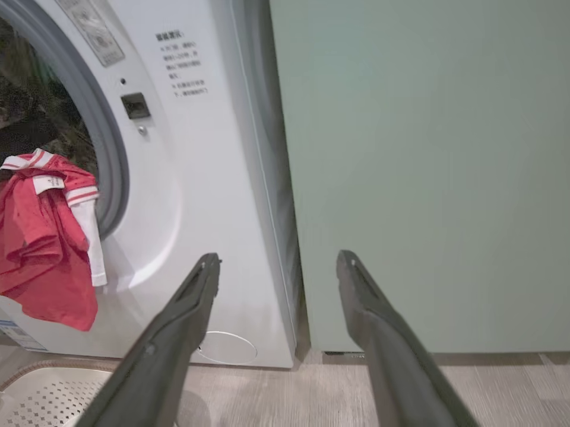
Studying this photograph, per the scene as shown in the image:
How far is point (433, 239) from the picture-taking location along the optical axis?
1.045 feet

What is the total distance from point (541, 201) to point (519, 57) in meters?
0.146

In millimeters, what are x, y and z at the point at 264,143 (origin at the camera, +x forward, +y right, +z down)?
(284, -20, -68)

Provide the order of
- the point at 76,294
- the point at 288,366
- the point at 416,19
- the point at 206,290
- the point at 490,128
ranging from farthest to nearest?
1. the point at 288,366
2. the point at 76,294
3. the point at 490,128
4. the point at 416,19
5. the point at 206,290

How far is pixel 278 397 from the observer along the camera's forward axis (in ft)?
1.642

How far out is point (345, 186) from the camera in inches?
11.27

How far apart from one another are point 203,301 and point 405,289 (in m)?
0.344

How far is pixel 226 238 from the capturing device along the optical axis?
0.332m

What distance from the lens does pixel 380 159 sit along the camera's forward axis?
267mm

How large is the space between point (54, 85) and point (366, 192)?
69.5 cm

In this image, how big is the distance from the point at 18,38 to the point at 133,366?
2.474 feet

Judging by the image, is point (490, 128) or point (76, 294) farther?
point (76, 294)

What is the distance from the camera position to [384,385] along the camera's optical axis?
2.54 inches

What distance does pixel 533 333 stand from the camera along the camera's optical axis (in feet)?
1.337

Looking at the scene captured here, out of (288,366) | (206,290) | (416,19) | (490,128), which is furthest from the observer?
(288,366)

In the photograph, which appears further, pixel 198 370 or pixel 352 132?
pixel 198 370

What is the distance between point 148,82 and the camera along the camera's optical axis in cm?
25.1

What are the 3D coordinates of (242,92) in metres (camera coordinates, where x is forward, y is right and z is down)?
(0.245, -0.036, -0.102)

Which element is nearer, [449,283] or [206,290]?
[206,290]

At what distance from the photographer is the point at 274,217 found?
0.335 m

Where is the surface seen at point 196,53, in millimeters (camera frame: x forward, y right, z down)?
(219, -68, -124)

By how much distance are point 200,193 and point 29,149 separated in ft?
1.601

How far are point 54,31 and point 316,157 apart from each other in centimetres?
25.3
